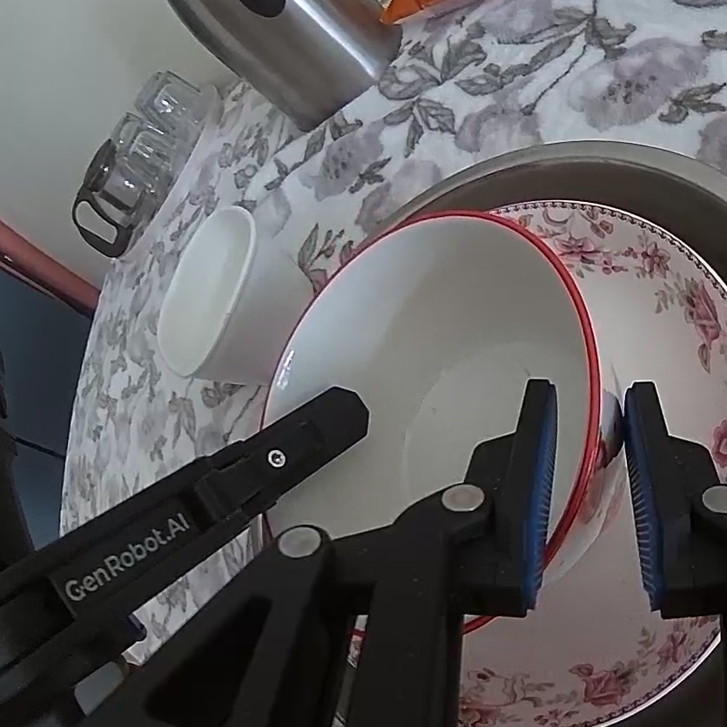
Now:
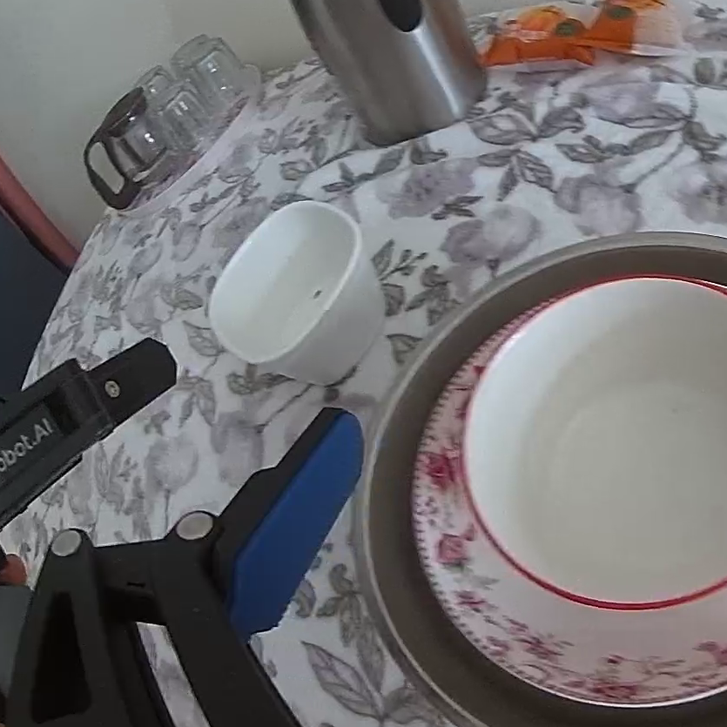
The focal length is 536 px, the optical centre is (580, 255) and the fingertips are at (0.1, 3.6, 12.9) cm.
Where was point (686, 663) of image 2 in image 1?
[554, 688]
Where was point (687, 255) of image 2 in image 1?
[538, 172]
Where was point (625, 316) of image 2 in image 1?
[423, 271]
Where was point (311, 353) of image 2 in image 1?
[230, 357]
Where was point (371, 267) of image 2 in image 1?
[291, 257]
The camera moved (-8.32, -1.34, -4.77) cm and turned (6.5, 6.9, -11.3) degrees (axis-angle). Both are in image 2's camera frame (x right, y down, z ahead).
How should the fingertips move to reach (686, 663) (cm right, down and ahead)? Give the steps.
In image 1: (554, 688)
Lens distortion: too large to triangulate
Estimated depth ≈ 14.7 cm
Right of the camera ≈ 3.8 cm
Down from the camera ≈ 14.5 cm
Offset = (right, down, depth) − fingertips = (3.8, 14.5, 14.7) − (0.1, 3.6, 12.9) = (3.7, 10.9, 1.8) cm
Is that point where the fingertips would close? no
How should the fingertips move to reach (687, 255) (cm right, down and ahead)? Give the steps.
In image 1: (538, 172)
Lens distortion: small
With the camera's turn undone = (538, 172) rotated by (-6.5, -6.9, 11.3) degrees = (485, 219)
Disparity in x = 485 − 687 = -202 px
Pixels from centre = 485 − 580 = -95 px
Depth = (focal length × move right − pixels from centre × move ahead) ÷ disparity = (536 × (-8.32) − (-95) × (-4.77)) ÷ (-202) = (-4459.52 − 453.15) ÷ (-202) = -4912.67 ÷ (-202) = 24.3 cm
Right of the camera = (x − centre x) × depth ÷ focal length = (687 − 580) × 24.3 ÷ 536 = 4.9 cm
Down from the camera = (y − centre y) × depth ÷ focal length = (255 − 255) × 24.3 ÷ 536 = 0.0 cm
Offset = (right, down, depth) − fingertips = (4.9, 0.0, 24.3) − (0.1, 3.6, 12.9) = (4.8, -3.6, 11.4) cm
Is that point where the fingertips would close? no
